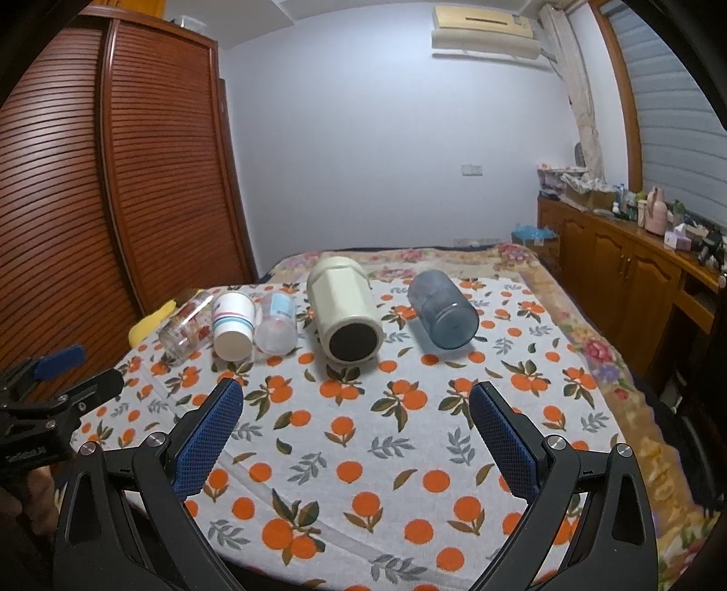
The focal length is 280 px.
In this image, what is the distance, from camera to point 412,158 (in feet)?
6.378

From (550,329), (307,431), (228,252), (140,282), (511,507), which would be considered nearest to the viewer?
(511,507)

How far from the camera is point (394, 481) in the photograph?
0.601ft

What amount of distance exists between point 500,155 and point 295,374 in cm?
228.6

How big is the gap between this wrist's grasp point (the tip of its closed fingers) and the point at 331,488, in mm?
123

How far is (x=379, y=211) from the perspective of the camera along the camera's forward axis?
2184 millimetres

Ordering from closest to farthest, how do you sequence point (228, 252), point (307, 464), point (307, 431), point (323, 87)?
1. point (307, 464)
2. point (307, 431)
3. point (228, 252)
4. point (323, 87)

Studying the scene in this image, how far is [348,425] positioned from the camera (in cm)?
23.9

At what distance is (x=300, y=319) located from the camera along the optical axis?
42.6 centimetres

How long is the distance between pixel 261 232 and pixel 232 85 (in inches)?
58.11

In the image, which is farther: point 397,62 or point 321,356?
point 397,62

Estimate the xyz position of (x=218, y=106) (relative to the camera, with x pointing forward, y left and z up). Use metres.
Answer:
(1.058, 0.713, 1.011)

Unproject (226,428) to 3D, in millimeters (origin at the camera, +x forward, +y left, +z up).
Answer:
(90, 49, -48)

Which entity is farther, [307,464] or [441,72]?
[441,72]

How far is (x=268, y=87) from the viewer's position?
1.777 m

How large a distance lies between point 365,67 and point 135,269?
6.933 ft

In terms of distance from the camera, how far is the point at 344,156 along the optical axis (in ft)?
6.595

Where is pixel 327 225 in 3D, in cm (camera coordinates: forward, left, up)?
(229.8, 23.7, 63.6)

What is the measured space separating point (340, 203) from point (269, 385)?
209.9 centimetres

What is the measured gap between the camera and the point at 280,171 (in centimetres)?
213.0

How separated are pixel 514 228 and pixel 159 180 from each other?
8.003 ft

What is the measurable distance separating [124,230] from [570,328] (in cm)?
148.4

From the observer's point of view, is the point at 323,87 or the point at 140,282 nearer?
the point at 140,282

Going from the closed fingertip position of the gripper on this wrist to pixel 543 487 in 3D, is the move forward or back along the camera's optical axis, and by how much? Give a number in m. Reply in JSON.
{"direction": "back", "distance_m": 0.083}

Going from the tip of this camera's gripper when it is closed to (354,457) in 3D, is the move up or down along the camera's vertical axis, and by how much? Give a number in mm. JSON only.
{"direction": "down", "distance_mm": 94}

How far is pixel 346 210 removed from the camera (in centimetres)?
221.5

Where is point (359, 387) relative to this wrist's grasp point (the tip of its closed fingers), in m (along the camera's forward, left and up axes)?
(0.155, -0.002, -0.054)
